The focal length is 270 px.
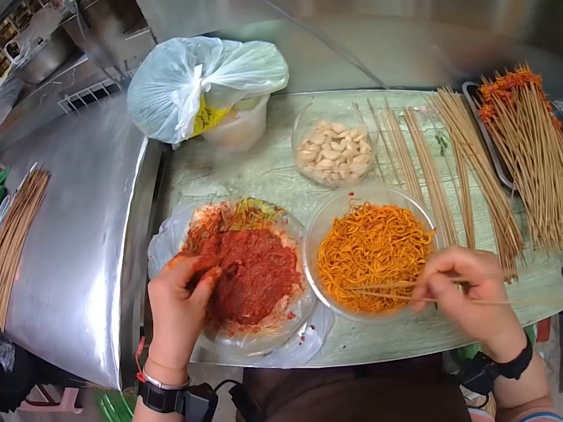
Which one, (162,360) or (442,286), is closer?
(442,286)

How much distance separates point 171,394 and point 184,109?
14.20 inches

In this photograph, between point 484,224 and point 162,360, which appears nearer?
point 162,360

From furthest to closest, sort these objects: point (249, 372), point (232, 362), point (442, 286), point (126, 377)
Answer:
point (249, 372)
point (232, 362)
point (126, 377)
point (442, 286)

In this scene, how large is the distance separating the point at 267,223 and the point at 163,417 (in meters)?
0.314

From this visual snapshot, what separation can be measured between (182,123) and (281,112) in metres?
0.291

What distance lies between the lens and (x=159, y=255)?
0.426 m

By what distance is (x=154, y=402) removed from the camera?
235mm

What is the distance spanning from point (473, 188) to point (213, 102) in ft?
1.637

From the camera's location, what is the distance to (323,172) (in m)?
0.449

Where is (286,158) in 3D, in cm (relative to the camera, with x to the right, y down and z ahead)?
(1.0, -10.0, 51.0)

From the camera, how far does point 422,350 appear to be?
345 millimetres

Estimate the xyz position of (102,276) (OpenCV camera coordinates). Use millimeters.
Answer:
(-265, 95, 334)

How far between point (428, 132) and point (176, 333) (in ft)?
1.862

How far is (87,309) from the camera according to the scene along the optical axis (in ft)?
1.037

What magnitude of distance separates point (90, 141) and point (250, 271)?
431mm

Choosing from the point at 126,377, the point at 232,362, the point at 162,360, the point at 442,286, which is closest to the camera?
the point at 442,286

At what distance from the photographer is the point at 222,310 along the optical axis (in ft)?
1.307

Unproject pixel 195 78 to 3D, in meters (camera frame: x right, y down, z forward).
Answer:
(-0.132, -0.201, 0.368)

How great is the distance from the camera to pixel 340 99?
554mm

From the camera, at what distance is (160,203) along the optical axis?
514 mm

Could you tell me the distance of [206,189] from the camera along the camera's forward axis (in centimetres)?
51.2

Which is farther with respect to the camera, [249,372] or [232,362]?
[249,372]
